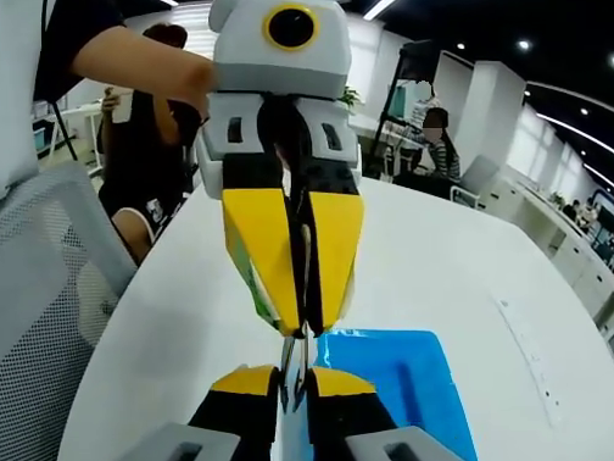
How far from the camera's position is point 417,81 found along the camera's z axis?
1.489 metres

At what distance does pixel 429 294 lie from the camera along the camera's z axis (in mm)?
347

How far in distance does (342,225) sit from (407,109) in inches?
75.01

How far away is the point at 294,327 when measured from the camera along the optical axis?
0.217ft

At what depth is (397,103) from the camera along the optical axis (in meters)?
1.626

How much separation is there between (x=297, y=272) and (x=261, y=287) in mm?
13

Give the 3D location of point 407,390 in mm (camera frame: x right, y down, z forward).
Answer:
(103, 157, 206)

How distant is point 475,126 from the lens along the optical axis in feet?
10.367

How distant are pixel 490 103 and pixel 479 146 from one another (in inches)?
29.75

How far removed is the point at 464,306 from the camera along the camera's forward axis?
338 mm

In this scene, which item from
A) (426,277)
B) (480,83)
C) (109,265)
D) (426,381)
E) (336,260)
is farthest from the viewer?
(480,83)

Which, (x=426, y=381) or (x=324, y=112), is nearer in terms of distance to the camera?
(x=324, y=112)

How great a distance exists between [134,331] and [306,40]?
0.276 metres

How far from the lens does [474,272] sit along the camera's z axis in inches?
16.91

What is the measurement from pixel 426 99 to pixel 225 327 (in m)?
2.076

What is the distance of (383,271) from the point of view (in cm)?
37.1

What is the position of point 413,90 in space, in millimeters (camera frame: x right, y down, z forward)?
(772, -1018, 1548)

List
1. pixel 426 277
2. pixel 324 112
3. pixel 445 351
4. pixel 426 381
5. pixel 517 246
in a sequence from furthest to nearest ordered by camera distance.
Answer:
pixel 517 246
pixel 426 277
pixel 445 351
pixel 426 381
pixel 324 112

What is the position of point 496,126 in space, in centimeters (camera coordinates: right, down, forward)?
(296.7, -169.5, 297.5)

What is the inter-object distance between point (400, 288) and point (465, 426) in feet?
0.745

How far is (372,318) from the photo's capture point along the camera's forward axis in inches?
11.29

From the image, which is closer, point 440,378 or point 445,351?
point 440,378
